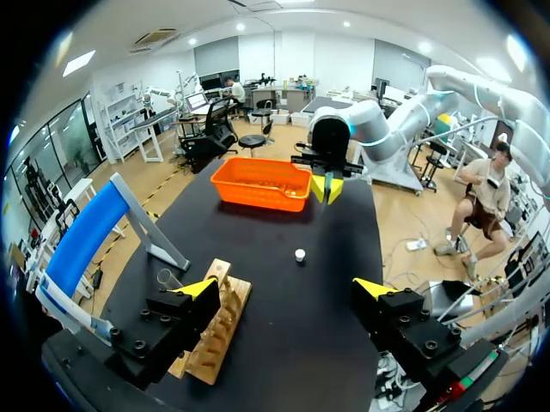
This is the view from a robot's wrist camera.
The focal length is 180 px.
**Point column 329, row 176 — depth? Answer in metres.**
0.258 m

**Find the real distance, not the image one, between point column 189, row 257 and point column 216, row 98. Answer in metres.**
2.328 m

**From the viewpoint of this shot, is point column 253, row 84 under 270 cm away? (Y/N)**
N

